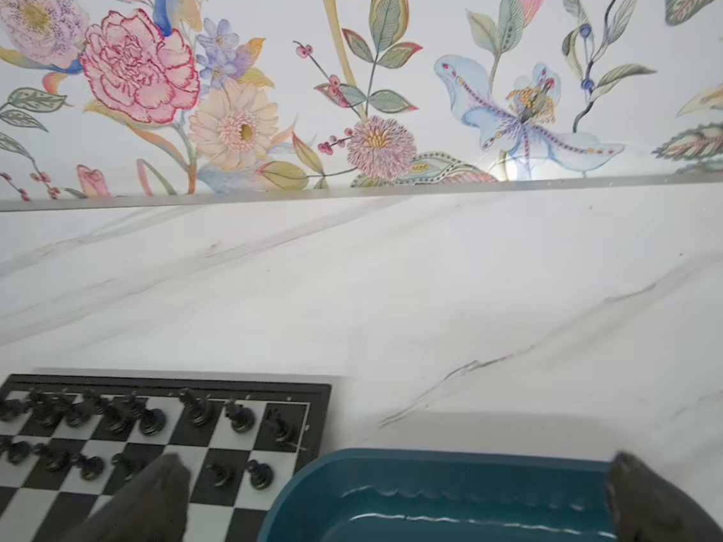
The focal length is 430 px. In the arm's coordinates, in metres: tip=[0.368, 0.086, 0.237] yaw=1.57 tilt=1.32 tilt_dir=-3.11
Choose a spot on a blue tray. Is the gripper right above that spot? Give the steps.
Blue tray: at (406, 541)
Going straight down, the gripper lands: below the picture
Gap right in the picture ≈ -0.016 m
Gap up in the picture ≈ 0.047 m
Picture right, in the arm's axes = (cos(yaw), sin(yaw)) = (cos(1.57), sin(1.57)) = (0.001, 1.000)
Picture up, in the arm's axes = (-sin(yaw), cos(yaw)) = (-1.000, 0.001)
Move = gap right × picture right + gap up × picture up = -0.016 × (0.001, 1.000) + 0.047 × (-1.000, 0.001) = (-0.047, -0.016) m
New position = tip + move = (0.368, 0.086) + (-0.047, -0.016) = (0.321, 0.070) m
Length of the move = √((-0.047)² + (-0.016)²) = 0.050 m
Lined up (within 0.02 m)? 0.050 ≥ 0.02, so no
